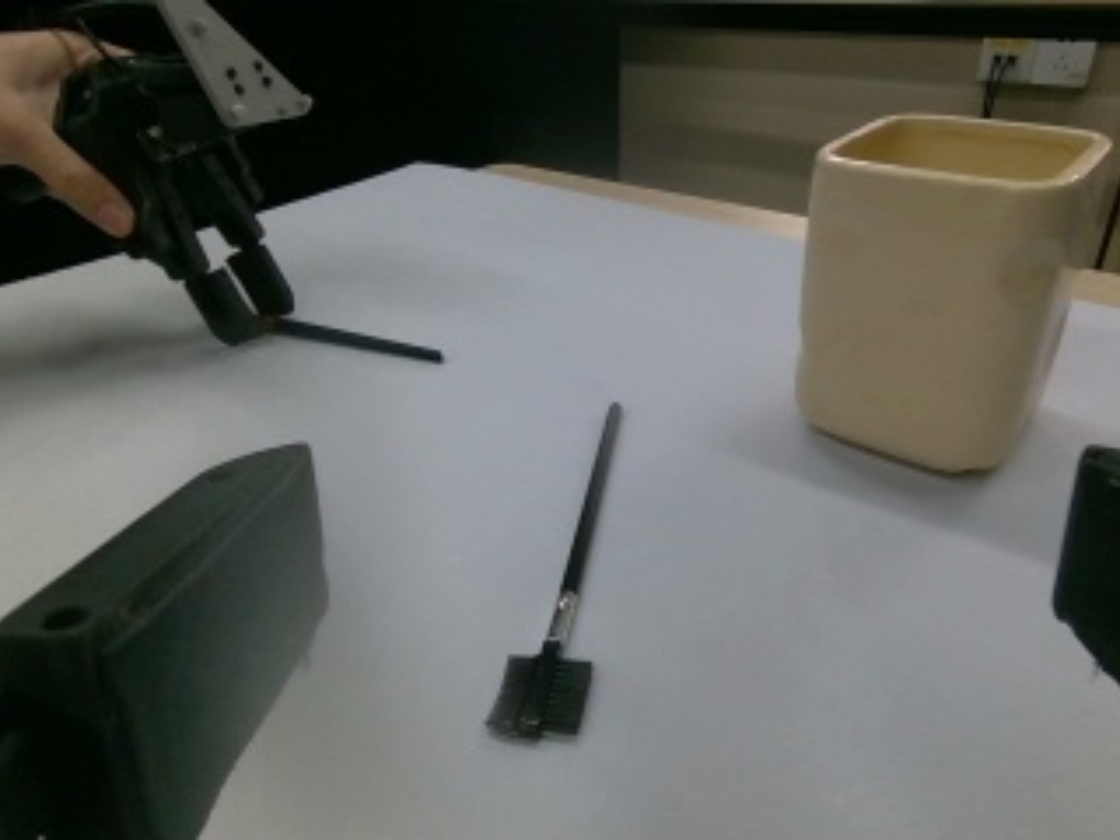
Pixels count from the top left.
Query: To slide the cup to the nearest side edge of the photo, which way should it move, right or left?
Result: right
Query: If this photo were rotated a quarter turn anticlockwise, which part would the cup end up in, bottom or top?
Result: top
